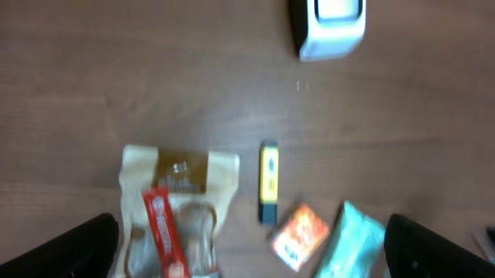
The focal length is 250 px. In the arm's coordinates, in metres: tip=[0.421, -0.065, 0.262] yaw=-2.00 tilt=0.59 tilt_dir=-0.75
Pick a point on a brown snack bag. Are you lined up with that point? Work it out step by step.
Brown snack bag: at (199, 174)
Going straight down, the gripper lands at: (208, 182)
Error right in the picture ≈ -0.012 m
Error up in the picture ≈ 0.010 m
Picture right, in the arm's axes = (cos(yaw), sin(yaw)) = (cos(-2.00), sin(-2.00)) = (-0.416, -0.909)
Picture up, in the arm's axes = (-sin(yaw), cos(yaw)) = (0.909, -0.416)
Move = error right × picture right + error up × picture up = -0.012 × (-0.416, -0.909) + 0.010 × (0.909, -0.416) = (0.014, 0.007) m
Goal = tip + move = (0.421, -0.065) + (0.014, 0.007) = (0.435, -0.058) m
Length of the move = √(0.014² + 0.007²) = 0.016 m
Lined up (within 0.02 m)? 0.016 < 0.02, so yes
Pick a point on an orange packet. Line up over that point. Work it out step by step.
Orange packet: at (302, 235)
Going straight down, the gripper lands at: (208, 182)
Error right in the picture ≈ 0.129 m
Error up in the picture ≈ -0.074 m
Picture right, in the arm's axes = (cos(yaw), sin(yaw)) = (cos(-2.00), sin(-2.00)) = (-0.416, -0.909)
Picture up, in the arm's axes = (-sin(yaw), cos(yaw)) = (0.909, -0.416)
Move = error right × picture right + error up × picture up = 0.129 × (-0.416, -0.909) + (-0.074) × (0.909, -0.416) = (-0.121, -0.086) m
Goal = tip + move = (0.421, -0.065) + (-0.121, -0.086) = (0.300, -0.151) m
Length of the move = √((-0.121)² + (-0.086)²) = 0.148 m
Lined up to begin with (within 0.02 m)? 0.148 ≥ 0.02, so no
